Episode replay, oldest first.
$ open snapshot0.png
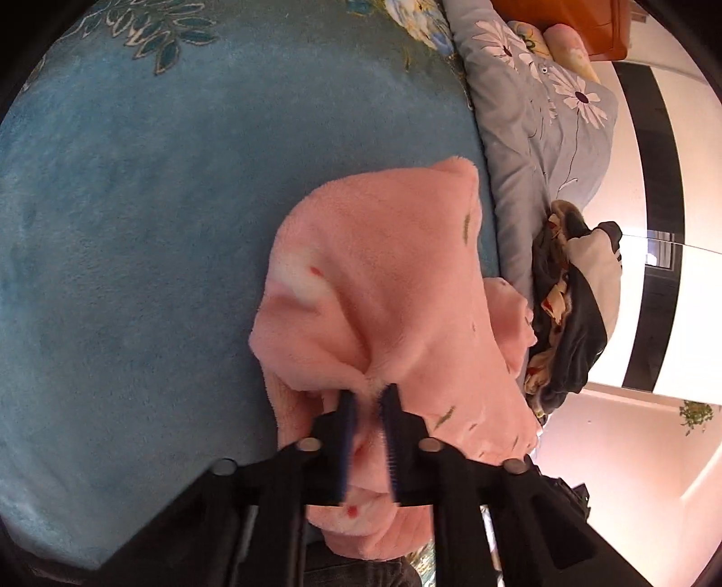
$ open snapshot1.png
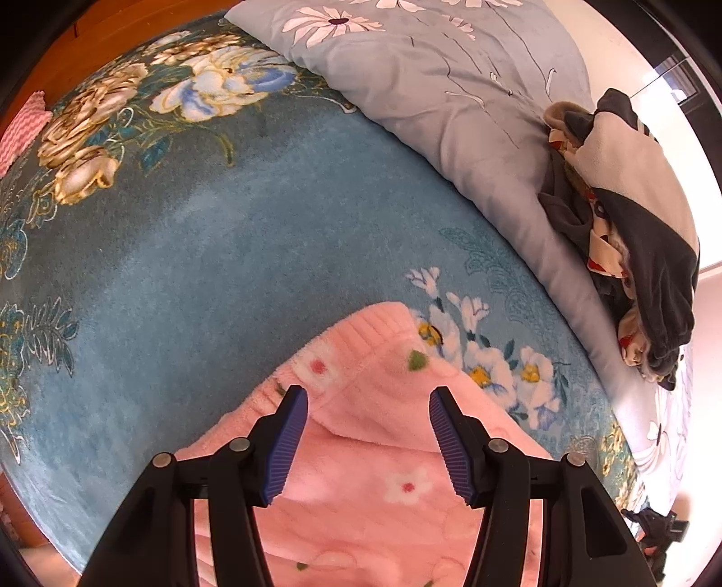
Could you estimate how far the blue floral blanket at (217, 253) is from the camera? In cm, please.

19.1 cm

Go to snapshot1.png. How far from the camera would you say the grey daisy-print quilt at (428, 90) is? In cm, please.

22.5 cm

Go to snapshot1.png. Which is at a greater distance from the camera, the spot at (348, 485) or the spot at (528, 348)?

the spot at (528, 348)

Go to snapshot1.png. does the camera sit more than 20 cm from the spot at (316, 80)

yes

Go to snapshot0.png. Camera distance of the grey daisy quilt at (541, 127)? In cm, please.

41.4 cm

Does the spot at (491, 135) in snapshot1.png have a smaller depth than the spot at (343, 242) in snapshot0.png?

no

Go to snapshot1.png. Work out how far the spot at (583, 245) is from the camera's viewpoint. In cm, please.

22.5 cm

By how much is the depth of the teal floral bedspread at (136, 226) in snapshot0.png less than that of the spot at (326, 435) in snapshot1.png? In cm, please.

7.5 cm

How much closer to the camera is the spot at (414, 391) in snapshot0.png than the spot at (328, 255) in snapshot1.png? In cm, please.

9.4 cm

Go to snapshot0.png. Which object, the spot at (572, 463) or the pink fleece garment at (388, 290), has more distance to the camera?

the spot at (572, 463)

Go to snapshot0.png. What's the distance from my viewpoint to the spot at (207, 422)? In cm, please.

12.3 cm

